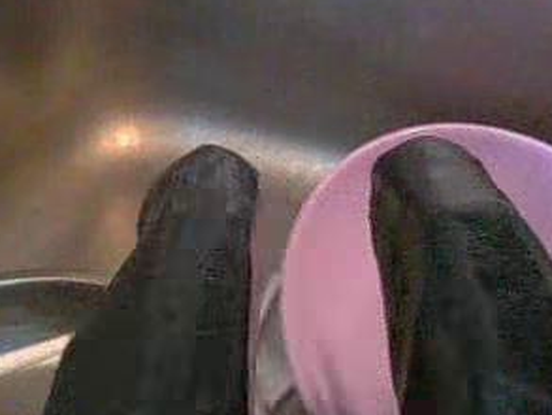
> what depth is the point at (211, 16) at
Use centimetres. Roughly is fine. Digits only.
35
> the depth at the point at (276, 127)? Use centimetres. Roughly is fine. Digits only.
37
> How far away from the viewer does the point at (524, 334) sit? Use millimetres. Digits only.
64
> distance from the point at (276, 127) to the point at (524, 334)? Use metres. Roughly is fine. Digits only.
0.31
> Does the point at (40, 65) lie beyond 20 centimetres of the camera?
Yes
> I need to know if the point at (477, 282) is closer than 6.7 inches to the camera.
Yes
